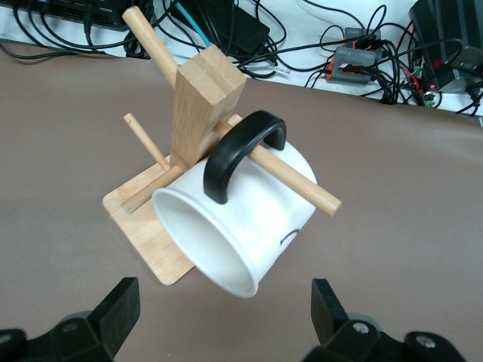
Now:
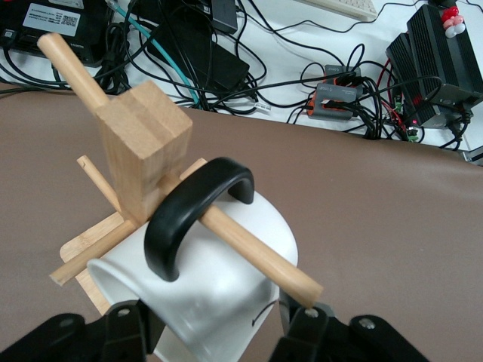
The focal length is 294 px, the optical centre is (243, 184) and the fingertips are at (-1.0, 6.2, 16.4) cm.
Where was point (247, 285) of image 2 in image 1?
[280, 209]
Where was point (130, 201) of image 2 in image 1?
[186, 145]
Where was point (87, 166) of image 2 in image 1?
[133, 122]
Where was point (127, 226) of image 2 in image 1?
[177, 170]
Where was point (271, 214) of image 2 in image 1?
[298, 158]
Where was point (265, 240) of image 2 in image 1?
[298, 170]
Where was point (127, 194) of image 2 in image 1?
[185, 138]
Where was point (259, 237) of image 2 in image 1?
[294, 168]
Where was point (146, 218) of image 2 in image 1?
[197, 159]
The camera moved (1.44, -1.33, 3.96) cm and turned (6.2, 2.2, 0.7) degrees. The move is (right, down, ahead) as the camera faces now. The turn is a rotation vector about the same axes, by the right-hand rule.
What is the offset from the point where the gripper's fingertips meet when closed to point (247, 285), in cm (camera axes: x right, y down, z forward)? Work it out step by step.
In image 1: (280, 209)
Lens distortion: small
Without the rotation = (280, 209) rotated by (-6.2, -2.2, -0.7) degrees = (270, 241)
Disparity in y = 241 − 285 = -44 px
Pixels from centre = 241 − 184 = 57 px
Depth = (focal length × move down − pixels from centre × move ahead) / disparity = (294 × (-1.33) − 57 × 3.96) / (-44) = (-391.02 − 225.72) / (-44) = -616.74 / (-44) = 14.0 cm
Right of the camera = (x − centre x) × depth / focal length = (247 − 243) × 14.0 / 294 = 0.2 cm
Down from the camera = (y − centre y) × depth / focal length = (285 − 184) × 14.0 / 294 = 4.8 cm
From the fingertips = (right, down, depth) − fingertips = (0.2, 4.8, 14.0) − (-1.0, 6.2, 16.4) = (1.2, -1.4, -2.4) cm
Between the fingers? maybe
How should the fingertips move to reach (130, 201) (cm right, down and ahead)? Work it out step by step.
In image 1: (186, 145)
Lens distortion: small
Without the rotation = (186, 145) rotated by (-6.2, -2.2, -0.7) degrees = (174, 178)
Disparity in x = 174 − 130 = 44 px
Pixels from centre = 174 − 243 = -69 px
Depth = (focal length × move right − pixels from centre × move ahead) / disparity = (294 × 1.44 − (-69) × 3.96) / 44 = (423.36 − (-273.24)) / 44 = 696.6 / 44 = 15.8 cm
Right of the camera = (x − centre x) × depth / focal length = (130 − 243) × 15.8 / 294 = -6.1 cm
Down from the camera = (y − centre y) × depth / focal length = (201 − 184) × 15.8 / 294 = 0.9 cm
From the fingertips = (right, down, depth) − fingertips = (-6.1, 0.9, 15.8) − (-1.0, 6.2, 16.4) = (-5.1, -5.3, -0.6) cm
Between the fingers? no
